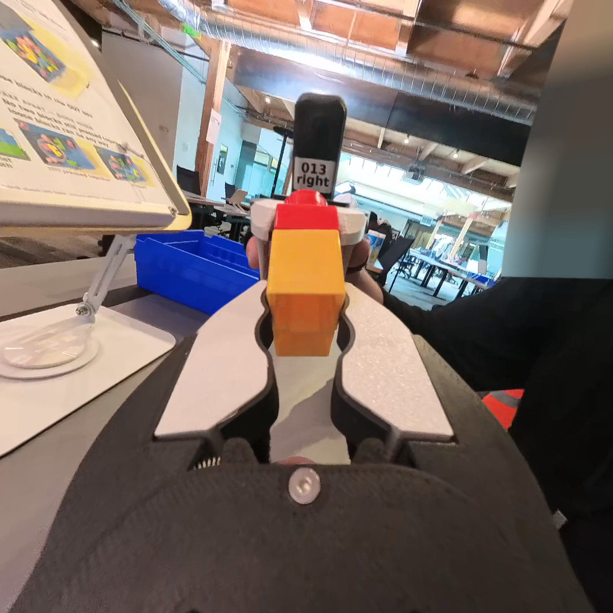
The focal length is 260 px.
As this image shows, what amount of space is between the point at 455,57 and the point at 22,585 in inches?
190.44

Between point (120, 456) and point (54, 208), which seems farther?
point (54, 208)

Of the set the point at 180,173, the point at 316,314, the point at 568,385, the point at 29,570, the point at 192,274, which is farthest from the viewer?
the point at 180,173

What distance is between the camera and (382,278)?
216.4 centimetres

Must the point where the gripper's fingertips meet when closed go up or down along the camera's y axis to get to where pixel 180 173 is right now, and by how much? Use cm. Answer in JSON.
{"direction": "up", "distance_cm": 176.0}

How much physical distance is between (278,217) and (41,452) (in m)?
0.254

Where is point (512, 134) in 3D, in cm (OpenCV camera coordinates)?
(272.6, -227.5, 340.2)

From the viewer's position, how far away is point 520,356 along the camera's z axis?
0.340m

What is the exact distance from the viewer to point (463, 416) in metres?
0.065

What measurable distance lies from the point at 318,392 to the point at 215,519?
330 millimetres

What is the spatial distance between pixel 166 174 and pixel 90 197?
0.480ft

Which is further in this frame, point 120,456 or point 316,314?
point 316,314

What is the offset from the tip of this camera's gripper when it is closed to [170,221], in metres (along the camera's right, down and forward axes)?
(-0.163, -0.092, 0.166)

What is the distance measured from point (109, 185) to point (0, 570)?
29.1 cm

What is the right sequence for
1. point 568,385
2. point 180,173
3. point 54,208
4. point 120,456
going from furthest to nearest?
point 180,173 > point 568,385 > point 54,208 > point 120,456

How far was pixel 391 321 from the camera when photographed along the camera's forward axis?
3.88 inches

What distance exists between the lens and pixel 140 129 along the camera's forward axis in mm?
335

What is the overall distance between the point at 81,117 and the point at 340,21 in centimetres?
456.0

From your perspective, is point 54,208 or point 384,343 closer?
point 384,343

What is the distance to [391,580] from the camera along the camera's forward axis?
0.127 ft

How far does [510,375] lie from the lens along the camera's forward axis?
357mm

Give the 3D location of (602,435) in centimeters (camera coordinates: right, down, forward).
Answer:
(25.5, 11.1, 22.2)

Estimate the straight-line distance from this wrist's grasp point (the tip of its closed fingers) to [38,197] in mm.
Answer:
198

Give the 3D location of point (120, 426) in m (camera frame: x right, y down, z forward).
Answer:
(-0.046, 0.029, 0.063)

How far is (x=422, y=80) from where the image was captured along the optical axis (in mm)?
2998

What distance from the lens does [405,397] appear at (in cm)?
7.0

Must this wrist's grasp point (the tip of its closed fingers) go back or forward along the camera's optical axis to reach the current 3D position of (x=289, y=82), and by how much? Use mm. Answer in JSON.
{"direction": "forward", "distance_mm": 3673}
